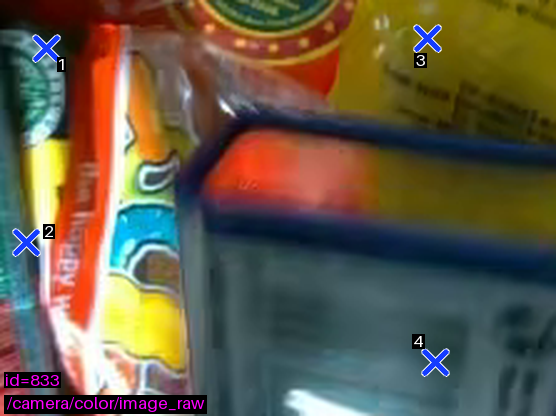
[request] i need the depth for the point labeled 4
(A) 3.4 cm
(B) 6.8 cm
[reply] B
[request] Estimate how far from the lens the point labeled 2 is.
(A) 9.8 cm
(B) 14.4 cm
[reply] A
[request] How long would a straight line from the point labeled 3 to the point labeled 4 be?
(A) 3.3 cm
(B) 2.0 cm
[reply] A
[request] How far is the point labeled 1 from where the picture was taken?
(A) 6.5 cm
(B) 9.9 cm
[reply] B
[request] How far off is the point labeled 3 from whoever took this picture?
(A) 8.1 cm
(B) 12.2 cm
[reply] A
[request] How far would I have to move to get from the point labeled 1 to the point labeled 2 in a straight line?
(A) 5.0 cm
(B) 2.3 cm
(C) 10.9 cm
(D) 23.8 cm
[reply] B
